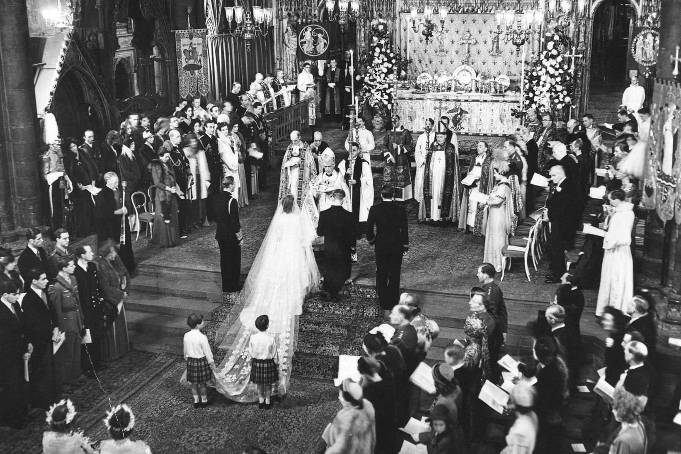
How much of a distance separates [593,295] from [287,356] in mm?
4153

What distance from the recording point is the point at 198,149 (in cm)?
1317

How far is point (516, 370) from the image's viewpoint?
7395 millimetres

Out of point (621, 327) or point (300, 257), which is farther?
point (300, 257)

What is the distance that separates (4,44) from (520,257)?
820 cm

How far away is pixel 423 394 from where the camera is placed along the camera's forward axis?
871cm

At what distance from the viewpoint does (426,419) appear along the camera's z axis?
6398 mm

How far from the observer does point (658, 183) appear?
8.72 m

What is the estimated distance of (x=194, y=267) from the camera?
11633 millimetres

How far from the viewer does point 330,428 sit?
6062 mm

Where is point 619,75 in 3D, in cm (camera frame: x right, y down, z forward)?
(959, -521, 2706)

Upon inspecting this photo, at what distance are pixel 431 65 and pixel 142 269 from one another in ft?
40.1

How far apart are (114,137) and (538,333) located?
8296mm

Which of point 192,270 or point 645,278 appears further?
point 192,270

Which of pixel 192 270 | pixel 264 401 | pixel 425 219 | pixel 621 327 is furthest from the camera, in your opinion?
pixel 425 219

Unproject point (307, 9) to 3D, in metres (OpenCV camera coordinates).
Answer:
(-0.92, -6.09, 22.05)

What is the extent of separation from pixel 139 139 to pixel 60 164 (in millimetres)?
1340

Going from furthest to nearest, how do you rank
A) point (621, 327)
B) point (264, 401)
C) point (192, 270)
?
point (192, 270), point (264, 401), point (621, 327)

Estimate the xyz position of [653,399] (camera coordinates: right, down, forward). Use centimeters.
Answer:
(309, 171, 776)

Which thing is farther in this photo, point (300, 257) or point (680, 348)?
point (300, 257)

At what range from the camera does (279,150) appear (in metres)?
18.8

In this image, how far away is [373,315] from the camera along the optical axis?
10.3m

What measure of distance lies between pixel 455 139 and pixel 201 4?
8.71 meters
